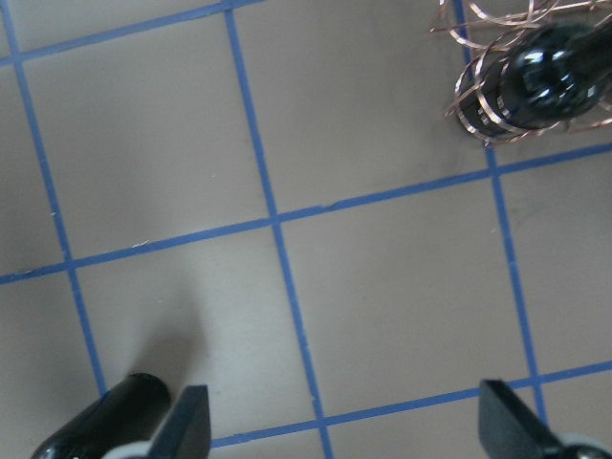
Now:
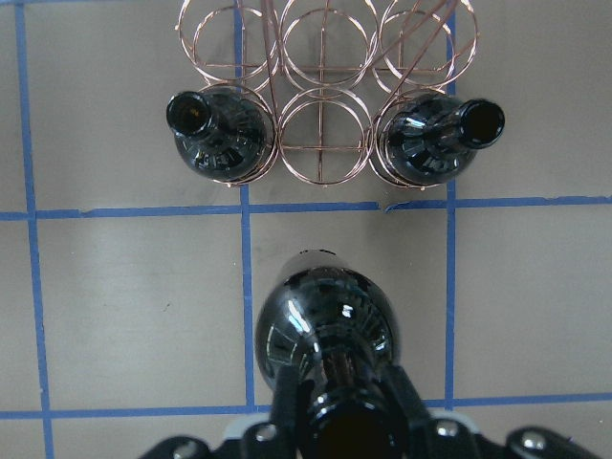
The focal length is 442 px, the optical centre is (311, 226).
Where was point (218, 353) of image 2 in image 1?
[489, 327]
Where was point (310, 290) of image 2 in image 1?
out of view
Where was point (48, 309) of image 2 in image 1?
[306, 313]
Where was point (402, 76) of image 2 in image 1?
out of view
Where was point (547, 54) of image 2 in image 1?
out of view
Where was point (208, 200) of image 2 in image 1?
[454, 169]
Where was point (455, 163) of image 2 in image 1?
out of view
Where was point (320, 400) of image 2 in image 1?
out of view
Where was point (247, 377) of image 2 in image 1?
[523, 347]
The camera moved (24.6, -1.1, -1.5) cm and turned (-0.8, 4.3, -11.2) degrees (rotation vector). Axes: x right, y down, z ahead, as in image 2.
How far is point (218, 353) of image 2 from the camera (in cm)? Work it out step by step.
Match in image 1: (489, 327)
Lens distortion: small
Corrected for the turn = (489, 327) rotated by (0.8, -4.3, 11.2) degrees = (430, 347)
Disparity in x = 430 - 218 = 212 px
Pixels from centre = 430 - 311 = 119 px
Depth = (focal length * move right - pixels from centre * move ahead) / disparity = (442 * 24.6 - 119 * (-1.5)) / 212 = (10873.2 - (-178.5)) / 212 = 11051.7 / 212 = 52.1 cm
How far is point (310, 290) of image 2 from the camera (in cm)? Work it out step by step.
Match in image 1: out of view, so can't triangulate
Depth: about 21.3 cm
